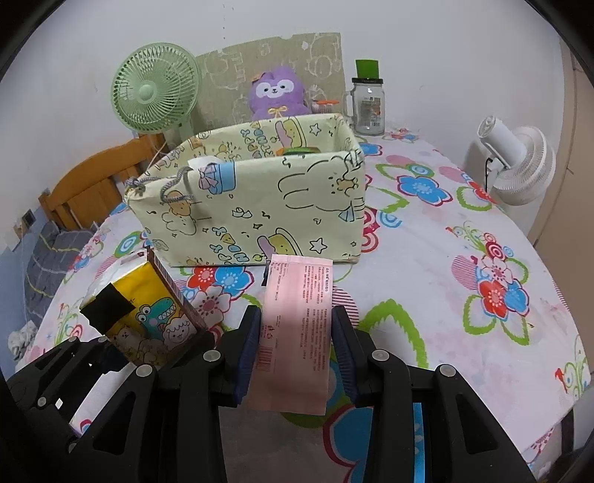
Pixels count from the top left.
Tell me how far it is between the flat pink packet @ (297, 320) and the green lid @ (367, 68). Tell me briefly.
Best guess: 20.4 inches.

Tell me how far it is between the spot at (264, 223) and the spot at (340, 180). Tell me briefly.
Best guess: 2.5 inches.

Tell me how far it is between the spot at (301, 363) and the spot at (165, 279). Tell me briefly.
Best guess: 3.1 inches.

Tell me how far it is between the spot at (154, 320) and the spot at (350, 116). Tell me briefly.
Best guess: 22.0 inches.

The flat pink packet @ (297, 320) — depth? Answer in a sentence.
It's about 4.6 inches away.

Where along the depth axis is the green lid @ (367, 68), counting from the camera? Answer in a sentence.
The camera is 13.9 inches from the green lid @ (367, 68).

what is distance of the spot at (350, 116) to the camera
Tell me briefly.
Close to 18.4 inches.

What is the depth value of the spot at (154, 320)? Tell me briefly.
3.8 inches or so.

